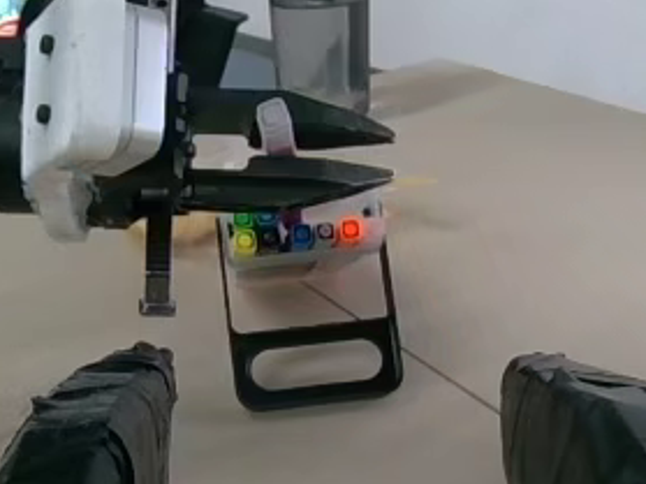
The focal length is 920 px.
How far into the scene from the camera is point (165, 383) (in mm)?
97

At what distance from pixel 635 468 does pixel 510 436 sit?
0.029m

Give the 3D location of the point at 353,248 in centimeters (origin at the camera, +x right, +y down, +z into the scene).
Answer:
(1.2, 0.3, 38.6)

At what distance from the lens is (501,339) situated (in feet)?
1.457

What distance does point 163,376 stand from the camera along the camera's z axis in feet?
0.317

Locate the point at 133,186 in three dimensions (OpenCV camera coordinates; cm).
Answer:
(-6.5, -1.9, 30.8)

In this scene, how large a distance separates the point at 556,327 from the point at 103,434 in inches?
15.81

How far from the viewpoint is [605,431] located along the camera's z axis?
0.077 metres

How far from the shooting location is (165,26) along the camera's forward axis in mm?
271

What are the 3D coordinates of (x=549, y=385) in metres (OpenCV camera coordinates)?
(0.022, 0.014, 0.089)

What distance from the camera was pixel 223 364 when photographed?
0.438m

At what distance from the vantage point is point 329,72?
72.4 cm

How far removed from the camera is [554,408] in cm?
8.6

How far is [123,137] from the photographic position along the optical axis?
0.836 ft

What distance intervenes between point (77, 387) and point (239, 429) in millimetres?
315

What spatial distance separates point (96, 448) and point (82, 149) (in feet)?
0.641
